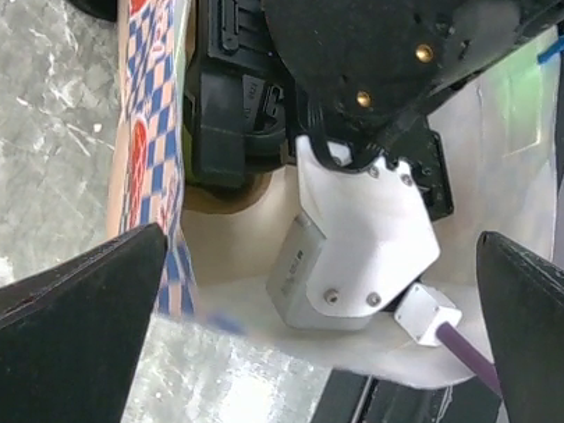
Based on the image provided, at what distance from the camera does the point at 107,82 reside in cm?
44.8

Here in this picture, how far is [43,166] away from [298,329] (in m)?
0.294

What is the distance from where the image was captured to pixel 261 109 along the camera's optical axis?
0.821 ft

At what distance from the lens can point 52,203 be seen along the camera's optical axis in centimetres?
42.5

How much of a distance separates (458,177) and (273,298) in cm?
13.0

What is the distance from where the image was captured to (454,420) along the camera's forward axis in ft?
1.532

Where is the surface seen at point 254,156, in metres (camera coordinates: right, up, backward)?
(-0.013, 0.027, -0.266)

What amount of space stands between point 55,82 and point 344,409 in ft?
1.145

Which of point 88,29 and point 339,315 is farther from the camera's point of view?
point 88,29

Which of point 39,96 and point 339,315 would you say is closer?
point 339,315

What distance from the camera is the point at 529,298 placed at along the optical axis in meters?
0.104

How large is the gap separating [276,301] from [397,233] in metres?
0.054

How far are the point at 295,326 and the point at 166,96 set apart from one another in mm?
96

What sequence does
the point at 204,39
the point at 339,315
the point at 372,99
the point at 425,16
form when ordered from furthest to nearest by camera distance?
1. the point at 204,39
2. the point at 339,315
3. the point at 372,99
4. the point at 425,16

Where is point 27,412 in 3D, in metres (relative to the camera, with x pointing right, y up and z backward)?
(-0.040, -0.032, -0.092)

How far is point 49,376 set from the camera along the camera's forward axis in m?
0.098

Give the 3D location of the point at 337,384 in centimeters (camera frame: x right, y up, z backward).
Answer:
(4.7, -14.3, -45.6)

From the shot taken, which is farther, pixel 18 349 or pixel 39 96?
pixel 39 96

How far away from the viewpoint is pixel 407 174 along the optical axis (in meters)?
0.239

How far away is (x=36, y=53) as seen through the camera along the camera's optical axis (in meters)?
0.439

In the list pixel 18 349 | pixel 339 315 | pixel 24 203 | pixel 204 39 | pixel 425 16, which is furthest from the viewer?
pixel 24 203

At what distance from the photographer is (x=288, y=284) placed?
8.21 inches

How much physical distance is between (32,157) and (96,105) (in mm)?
62
